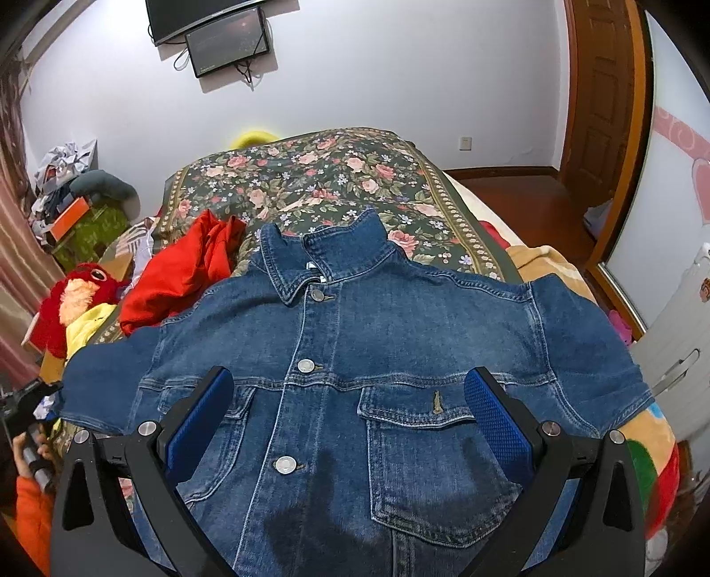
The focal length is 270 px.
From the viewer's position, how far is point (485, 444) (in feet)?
0.55

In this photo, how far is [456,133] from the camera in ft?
4.56

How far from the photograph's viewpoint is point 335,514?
5.24 inches

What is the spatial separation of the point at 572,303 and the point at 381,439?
26.1 centimetres

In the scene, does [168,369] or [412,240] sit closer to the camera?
[168,369]

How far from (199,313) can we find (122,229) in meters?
1.64

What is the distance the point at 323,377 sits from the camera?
243 millimetres

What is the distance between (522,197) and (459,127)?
596 mm

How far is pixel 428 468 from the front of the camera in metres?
0.16

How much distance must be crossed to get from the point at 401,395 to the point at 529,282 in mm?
213

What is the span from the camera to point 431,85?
1.16 m

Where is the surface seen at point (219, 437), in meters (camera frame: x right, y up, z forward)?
(-0.114, -0.129, 0.202)

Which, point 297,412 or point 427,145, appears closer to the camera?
point 297,412

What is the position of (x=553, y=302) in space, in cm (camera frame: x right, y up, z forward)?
(23.1, -1.0, 24.2)

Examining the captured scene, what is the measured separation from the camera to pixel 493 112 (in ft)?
4.19

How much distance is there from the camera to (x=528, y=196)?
141.3 cm
